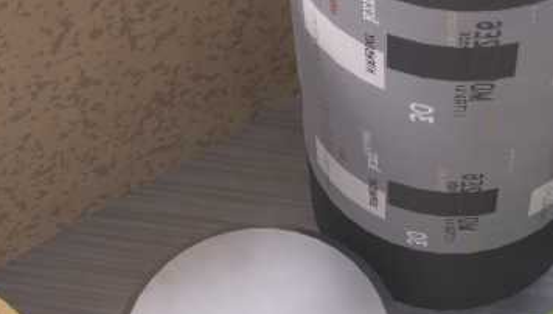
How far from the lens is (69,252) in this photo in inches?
17.41

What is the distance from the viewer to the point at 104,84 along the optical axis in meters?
0.40

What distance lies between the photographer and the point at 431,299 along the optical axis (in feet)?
1.36

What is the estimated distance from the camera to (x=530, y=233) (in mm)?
389

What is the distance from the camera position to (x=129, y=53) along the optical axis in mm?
396

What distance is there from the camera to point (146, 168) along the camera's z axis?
44.7 cm
